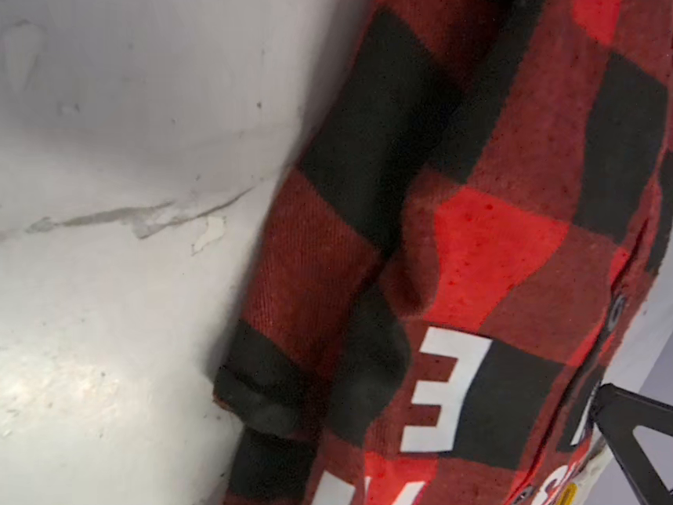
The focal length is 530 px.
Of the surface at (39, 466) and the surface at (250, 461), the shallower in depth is the surface at (39, 466).
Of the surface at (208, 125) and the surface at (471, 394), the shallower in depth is the surface at (208, 125).
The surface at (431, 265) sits 131 mm from the camera.
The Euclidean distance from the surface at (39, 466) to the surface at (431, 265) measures 104 mm.
